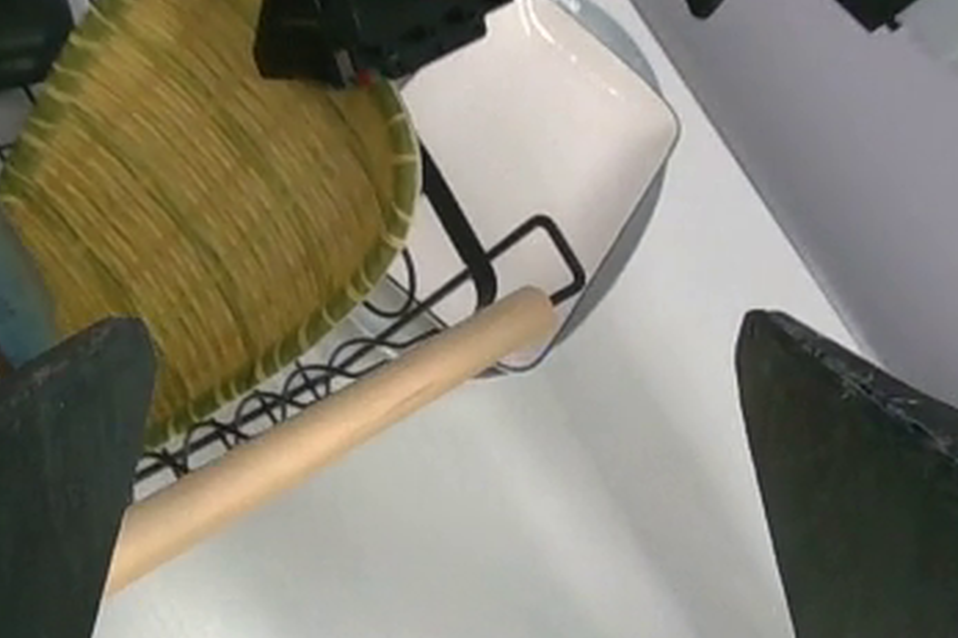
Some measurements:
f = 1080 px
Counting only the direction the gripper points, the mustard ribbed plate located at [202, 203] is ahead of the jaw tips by 20.2 centimetres.
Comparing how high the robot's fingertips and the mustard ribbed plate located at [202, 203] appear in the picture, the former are lower.
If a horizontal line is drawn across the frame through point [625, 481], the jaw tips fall above it.
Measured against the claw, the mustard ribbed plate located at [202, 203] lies left.
